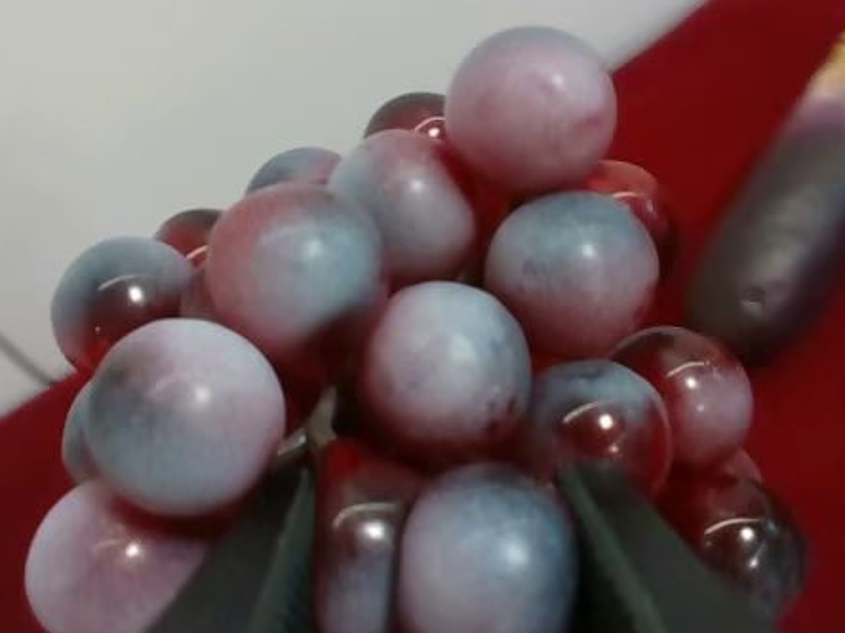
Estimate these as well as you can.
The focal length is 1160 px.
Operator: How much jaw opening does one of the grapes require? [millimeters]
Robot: About 16 mm.
